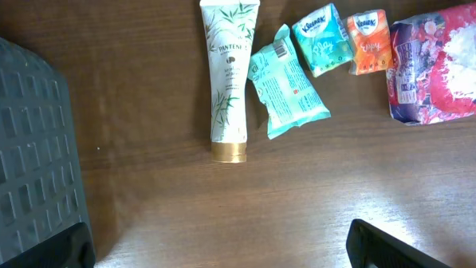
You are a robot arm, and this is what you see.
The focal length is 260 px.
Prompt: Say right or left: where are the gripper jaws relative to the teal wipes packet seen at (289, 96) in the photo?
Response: Left

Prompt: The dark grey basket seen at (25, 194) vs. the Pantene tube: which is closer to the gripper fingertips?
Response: The dark grey basket

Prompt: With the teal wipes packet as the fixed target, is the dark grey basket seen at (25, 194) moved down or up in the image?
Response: Up

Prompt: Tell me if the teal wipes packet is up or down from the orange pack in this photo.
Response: Down

